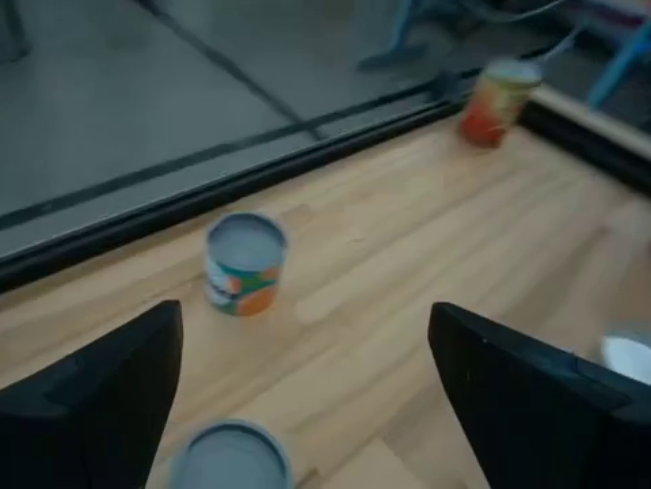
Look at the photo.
Could you tell me the width of the carrot-patterned can at (509,80)? (in cm) Format: JSON Answer: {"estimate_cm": 6.6}
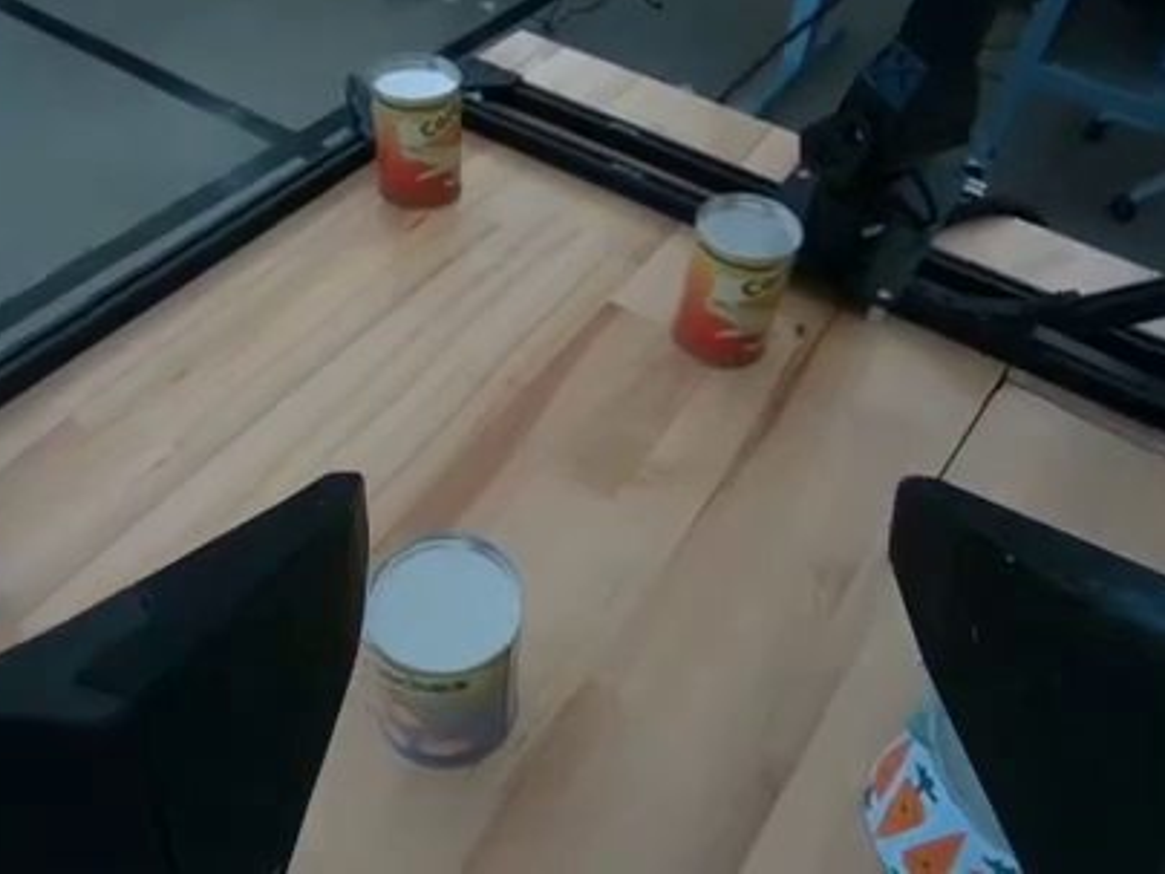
Could you tell me the width of the orange can at (748,229)? (in cm) Format: JSON Answer: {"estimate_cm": 6.3}
